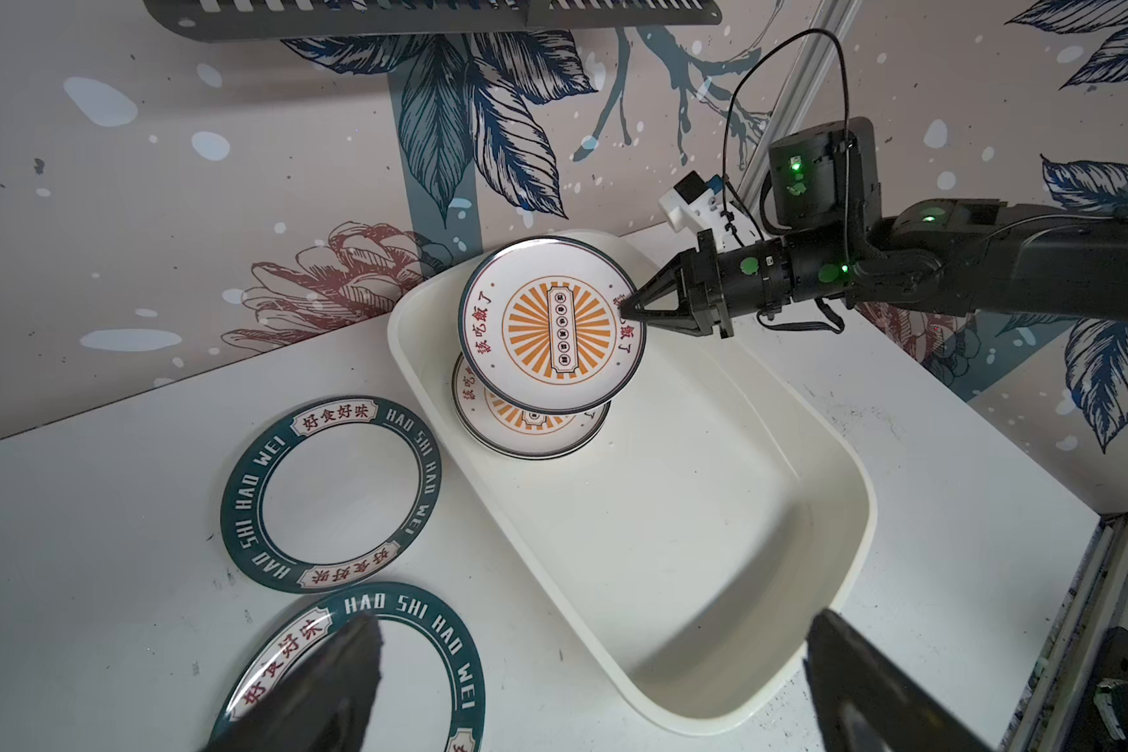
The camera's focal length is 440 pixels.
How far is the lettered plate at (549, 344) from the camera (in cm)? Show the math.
Real size ≈ 17.4 cm
Opposite edges: (527, 239), (573, 413)
Apparent size = √((573 - 527)² + (413 - 239)²) = 180 px
Distance from the camera = focal length · real size / apparent size = 440 · 17.4 / 180 = 42.5 cm
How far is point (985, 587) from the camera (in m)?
0.485
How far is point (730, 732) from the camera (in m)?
0.365
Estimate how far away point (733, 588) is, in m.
0.429
